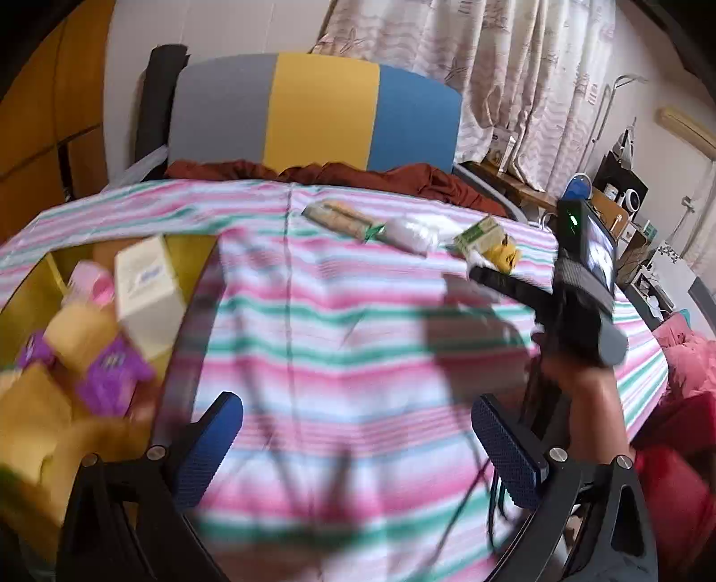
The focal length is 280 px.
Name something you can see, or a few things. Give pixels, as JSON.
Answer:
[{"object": "gold tray", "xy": [27, 296]}]

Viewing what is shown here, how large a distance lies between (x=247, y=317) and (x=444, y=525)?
0.213 m

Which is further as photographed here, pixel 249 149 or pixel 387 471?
pixel 249 149

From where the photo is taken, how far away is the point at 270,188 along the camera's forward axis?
41.3 cm

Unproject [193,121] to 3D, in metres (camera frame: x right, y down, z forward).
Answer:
(-0.569, -0.672, 0.661)

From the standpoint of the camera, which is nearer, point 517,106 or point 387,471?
point 387,471

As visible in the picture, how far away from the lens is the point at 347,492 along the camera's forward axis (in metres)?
0.140

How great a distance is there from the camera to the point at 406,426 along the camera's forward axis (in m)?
0.179

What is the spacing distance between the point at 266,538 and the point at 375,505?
0.069 m

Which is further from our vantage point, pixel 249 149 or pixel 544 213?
pixel 544 213

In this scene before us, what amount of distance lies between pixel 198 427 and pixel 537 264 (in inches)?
22.31

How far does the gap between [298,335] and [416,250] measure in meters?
0.201

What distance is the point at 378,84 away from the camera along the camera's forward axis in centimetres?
74.2

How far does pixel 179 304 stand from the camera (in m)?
0.170

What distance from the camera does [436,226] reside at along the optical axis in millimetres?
393

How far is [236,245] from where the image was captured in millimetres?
282

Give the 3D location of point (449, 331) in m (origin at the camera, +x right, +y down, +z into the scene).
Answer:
(0.092, 0.018, 0.256)

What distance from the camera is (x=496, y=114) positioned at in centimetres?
94.8
